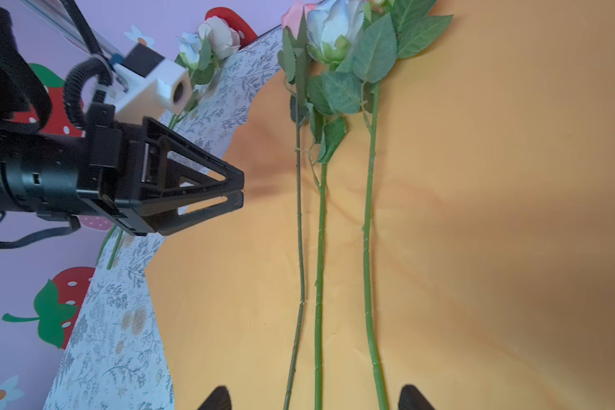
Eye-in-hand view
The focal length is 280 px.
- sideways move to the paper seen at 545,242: 15 centimeters to the right.
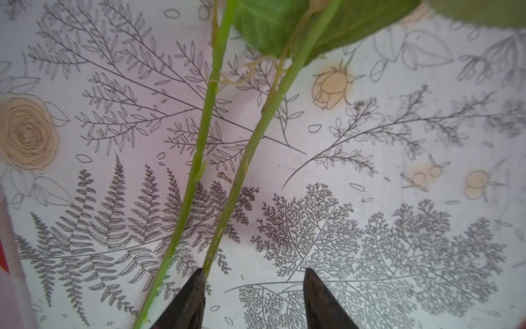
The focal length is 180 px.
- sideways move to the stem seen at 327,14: 4 centimeters to the right.
